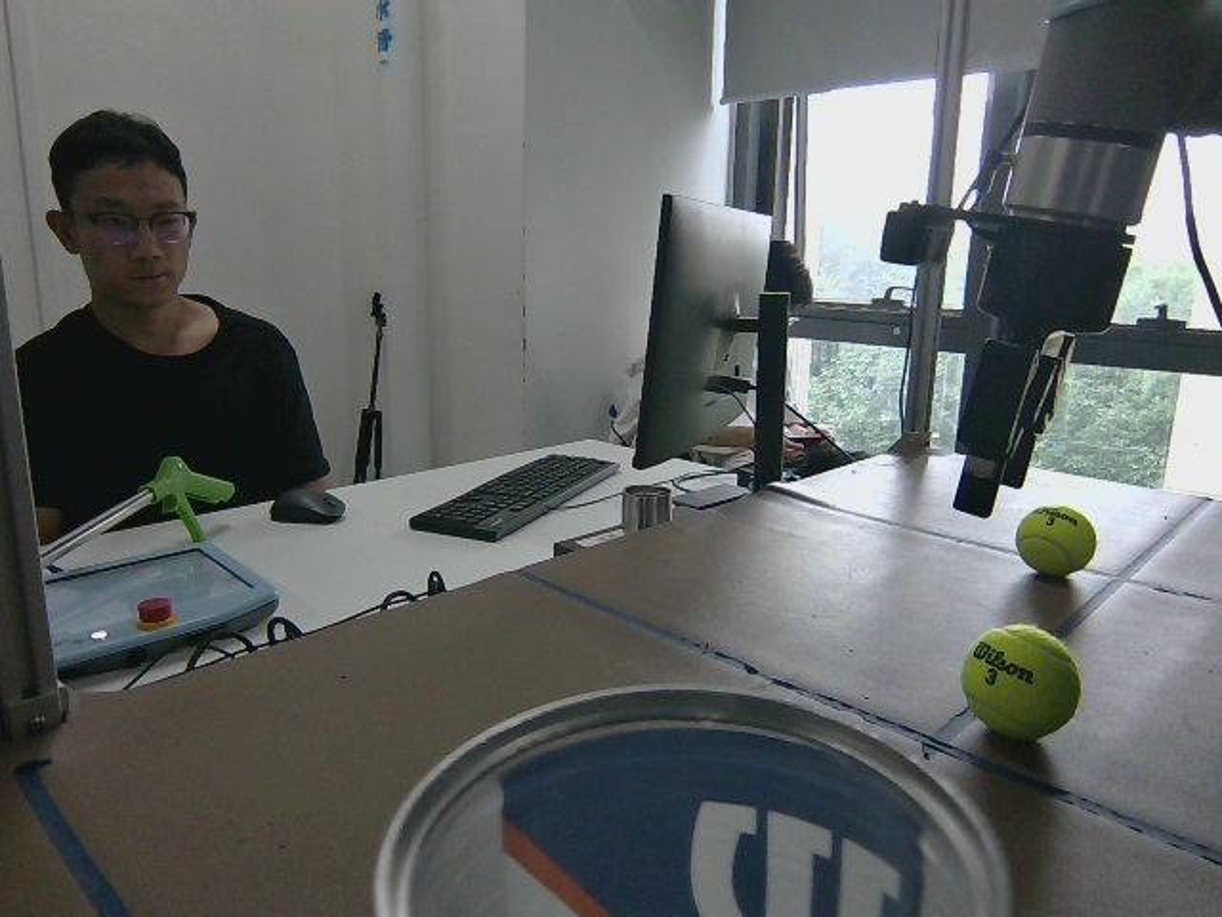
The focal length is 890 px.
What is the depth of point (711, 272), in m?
1.149
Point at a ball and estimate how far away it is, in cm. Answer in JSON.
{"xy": [1020, 677], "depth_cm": 52.4}
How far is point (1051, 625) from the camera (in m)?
0.720
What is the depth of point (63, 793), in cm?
47.1
